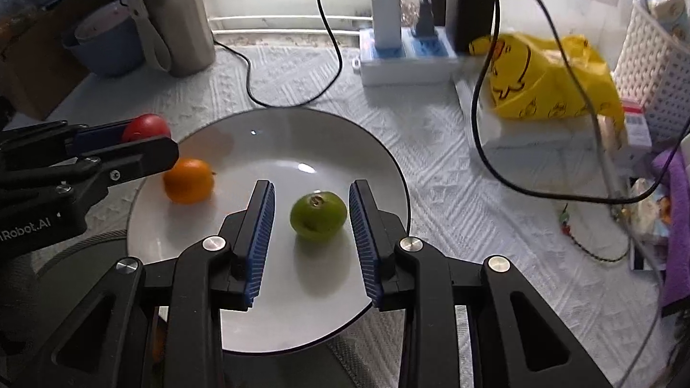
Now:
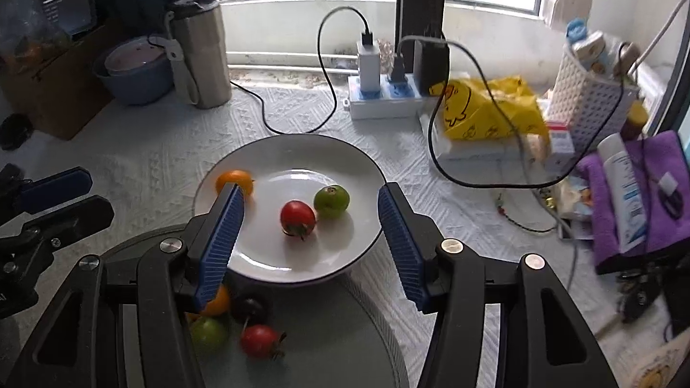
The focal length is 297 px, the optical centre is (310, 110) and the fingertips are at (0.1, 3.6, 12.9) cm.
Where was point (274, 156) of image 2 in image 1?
[247, 138]
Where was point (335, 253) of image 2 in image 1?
[321, 299]
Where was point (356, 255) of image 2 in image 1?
[356, 311]
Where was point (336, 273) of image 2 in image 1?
[324, 339]
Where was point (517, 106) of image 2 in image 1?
[589, 75]
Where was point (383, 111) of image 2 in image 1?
[405, 75]
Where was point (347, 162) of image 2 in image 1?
[346, 151]
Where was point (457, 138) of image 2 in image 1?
[510, 118]
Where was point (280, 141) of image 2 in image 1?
[259, 116]
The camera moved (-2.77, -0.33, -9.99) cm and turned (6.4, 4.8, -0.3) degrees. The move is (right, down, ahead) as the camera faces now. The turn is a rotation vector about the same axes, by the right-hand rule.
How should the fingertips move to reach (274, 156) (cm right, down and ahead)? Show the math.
Same point in image 1: (247, 138)
Lens distortion: small
Without the rotation = (247, 138) rotated by (-6.4, -4.8, 0.3) degrees = (219, 173)
Shift in x = 219 - 274 = -55 px
Pixels from centre = 219 - 310 = -91 px
Depth = (focal length · move right - pixels from centre · move ahead) / shift = (297 · (-2.77) - (-91) · (-9.99)) / (-55) = (-822.69 - 909.09) / (-55) = -1731.78 / (-55) = 31.5 cm
Right of the camera = (x - centre x) · depth / focal length = (274 - 310) · 31.5 / 297 = -3.8 cm
Down from the camera = (y - centre y) · depth / focal length = (156 - 110) · 31.5 / 297 = 4.9 cm
Offset = (right, down, depth) - fingertips = (-3.8, 4.9, 31.5) - (0.1, 3.6, 12.9) = (-3.9, 1.3, 18.6) cm
Between the fingers? no
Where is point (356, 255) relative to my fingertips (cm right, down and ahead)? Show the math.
Same point in image 1: (356, 311)
Lens distortion: too large to triangulate
Depth ≈ 19.9 cm
Right of the camera ≈ 3.4 cm
Down from the camera ≈ 10.7 cm
Offset = (right, down, depth) - fingertips = (3.4, 10.7, 19.9) - (0.1, 3.6, 12.9) = (3.3, 7.1, 7.0) cm
Between the fingers? no
